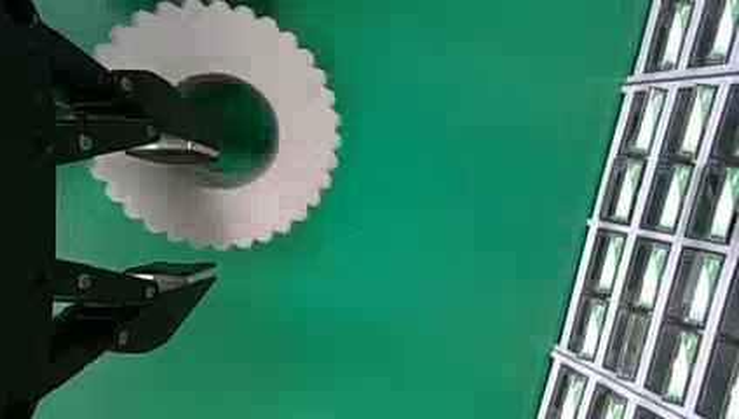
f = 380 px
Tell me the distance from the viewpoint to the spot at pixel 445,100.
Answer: 33.1 centimetres
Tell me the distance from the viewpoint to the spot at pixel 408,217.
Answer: 34.5 centimetres
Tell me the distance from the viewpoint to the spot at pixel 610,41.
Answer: 41.3 centimetres
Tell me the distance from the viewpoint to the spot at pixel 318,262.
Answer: 32.6 centimetres
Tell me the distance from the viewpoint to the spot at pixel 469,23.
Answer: 32.0 centimetres
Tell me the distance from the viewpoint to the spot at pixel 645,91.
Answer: 41.9 centimetres
